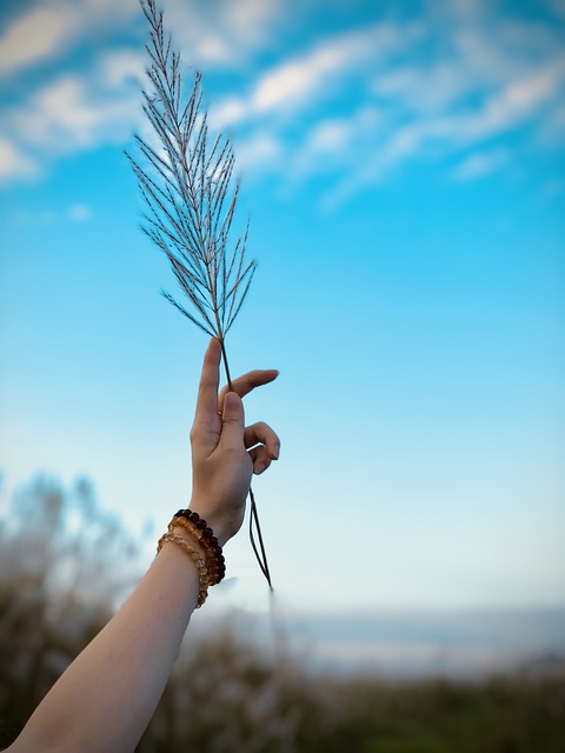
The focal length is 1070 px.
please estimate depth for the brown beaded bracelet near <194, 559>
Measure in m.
0.898 metres
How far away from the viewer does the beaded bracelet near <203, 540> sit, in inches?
35.8 inches
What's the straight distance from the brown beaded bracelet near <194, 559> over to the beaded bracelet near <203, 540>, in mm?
19 millimetres
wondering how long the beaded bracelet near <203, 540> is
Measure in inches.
2.6 inches
